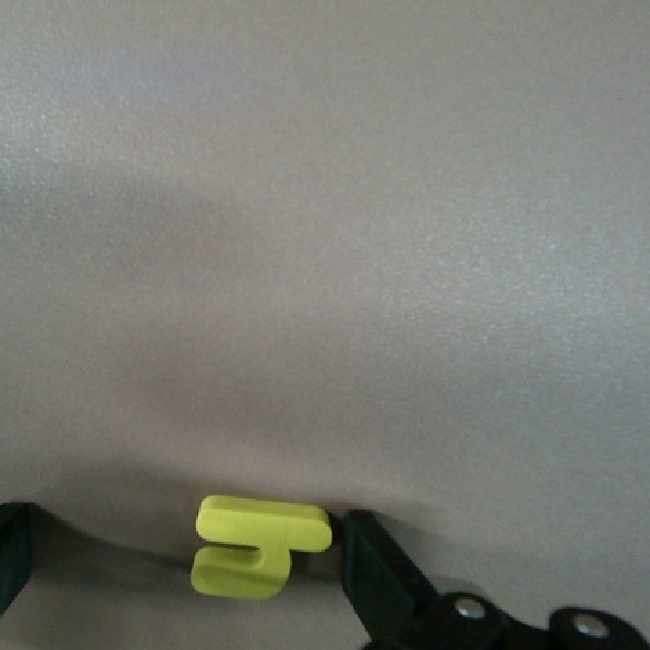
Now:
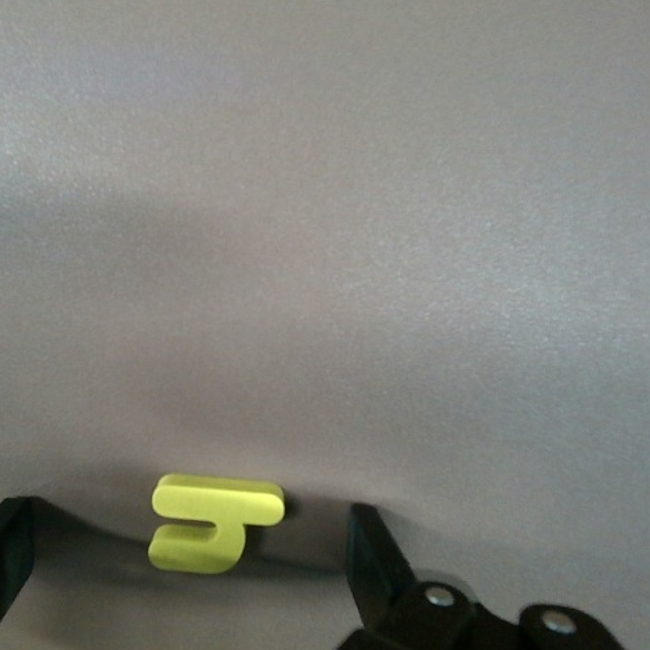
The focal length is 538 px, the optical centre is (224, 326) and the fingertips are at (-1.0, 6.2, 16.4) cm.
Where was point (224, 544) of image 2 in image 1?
[269, 570]
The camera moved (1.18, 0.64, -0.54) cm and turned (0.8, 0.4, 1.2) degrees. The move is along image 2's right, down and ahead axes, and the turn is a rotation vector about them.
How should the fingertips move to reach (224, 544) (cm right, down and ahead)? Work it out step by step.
Same point in image 1: (269, 570)
Lens distortion: small
Corrected for the turn = (269, 570) rotated by (-0.8, -0.4, -1.2) degrees = (271, 578)
Parallax in x = 271 - 224 = 47 px
Pixels from centre = 271 - 224 = 47 px
Depth = (focal length * move right - pixels from centre * move ahead) / parallax = (538 * 1.18 - 47 * (-0.54)) / 47 = (634.84 - (-25.38)) / 47 = 660.22 / 47 = 14.0 cm
Right of the camera = (x - centre x) * depth / focal length = (224 - 224) * 14.0 / 538 = 0.0 cm
Down from the camera = (y - centre y) * depth / focal length = (544 - 326) * 14.0 / 538 = 5.7 cm
From the fingertips = (right, down, depth) - fingertips = (0.0, 5.7, 14.0) - (-1.0, 6.2, 16.4) = (1.0, -0.5, -2.4) cm
Between the fingers? yes
